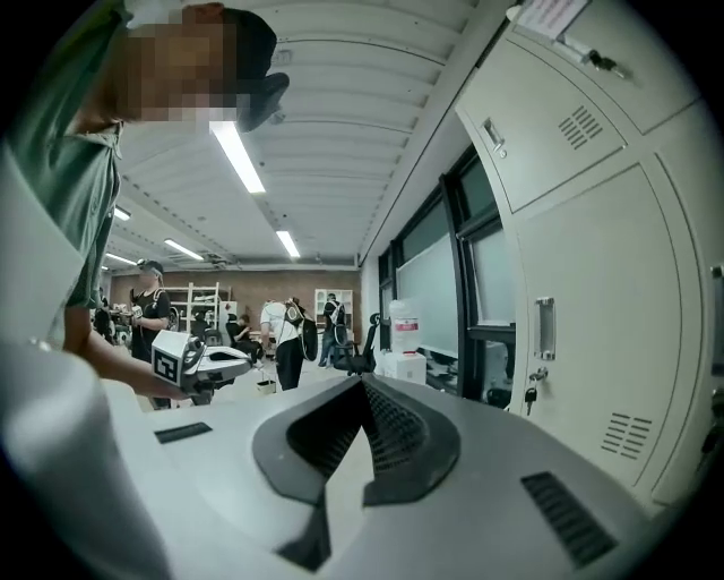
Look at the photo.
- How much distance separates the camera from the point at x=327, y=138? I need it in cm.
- around 133.3 cm
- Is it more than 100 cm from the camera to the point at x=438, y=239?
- yes
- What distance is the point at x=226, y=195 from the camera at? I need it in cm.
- around 190.3 cm
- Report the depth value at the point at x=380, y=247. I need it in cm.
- around 351.3 cm
